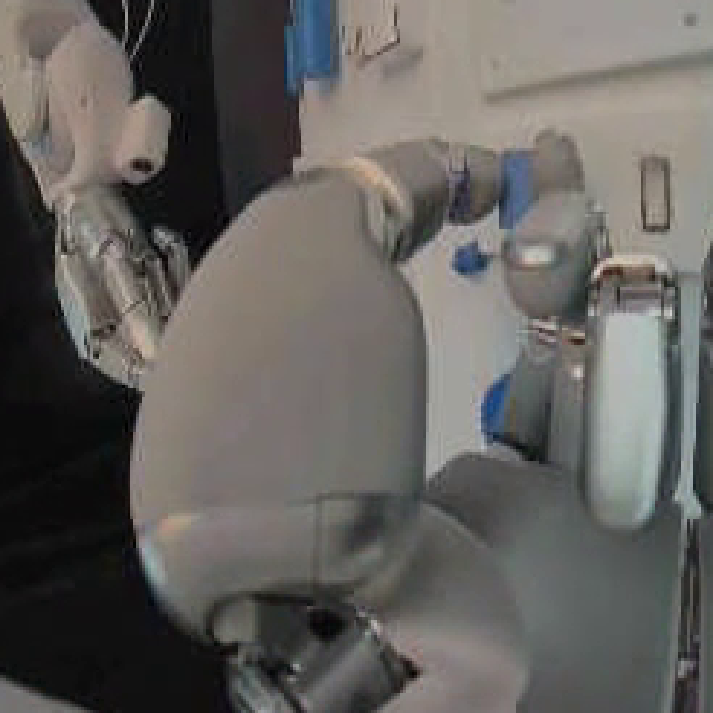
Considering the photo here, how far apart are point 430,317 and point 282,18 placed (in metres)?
0.292

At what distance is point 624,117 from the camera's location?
0.112 metres

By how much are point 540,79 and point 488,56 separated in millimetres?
31

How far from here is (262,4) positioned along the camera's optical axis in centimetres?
37.2

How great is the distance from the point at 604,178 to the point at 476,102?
0.252 ft

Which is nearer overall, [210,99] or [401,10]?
[401,10]

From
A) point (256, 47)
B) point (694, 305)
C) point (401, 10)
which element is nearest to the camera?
point (694, 305)

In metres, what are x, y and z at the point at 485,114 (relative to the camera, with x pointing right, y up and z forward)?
(0.061, 0.096, 0.170)

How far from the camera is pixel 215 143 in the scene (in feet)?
1.952

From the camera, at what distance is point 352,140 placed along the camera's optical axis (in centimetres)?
27.2

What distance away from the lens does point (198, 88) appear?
567 millimetres

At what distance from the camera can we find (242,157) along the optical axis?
50.6 centimetres

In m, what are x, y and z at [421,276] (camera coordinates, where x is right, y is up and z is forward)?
(0.041, 0.040, 0.244)

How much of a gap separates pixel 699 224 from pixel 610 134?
0.047 metres

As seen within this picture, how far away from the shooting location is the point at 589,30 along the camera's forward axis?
0.109 m

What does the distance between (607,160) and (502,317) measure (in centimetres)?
9.1

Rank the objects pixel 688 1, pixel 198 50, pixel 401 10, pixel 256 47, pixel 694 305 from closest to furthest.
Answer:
1. pixel 688 1
2. pixel 694 305
3. pixel 401 10
4. pixel 256 47
5. pixel 198 50

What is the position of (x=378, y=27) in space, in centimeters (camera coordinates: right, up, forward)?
(0.5, 15.0, 19.3)

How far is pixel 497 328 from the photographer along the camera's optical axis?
0.206 metres

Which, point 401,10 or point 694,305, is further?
point 401,10

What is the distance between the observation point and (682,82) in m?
0.090

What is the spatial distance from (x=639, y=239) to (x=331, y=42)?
241 mm

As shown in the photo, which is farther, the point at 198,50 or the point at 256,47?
the point at 198,50
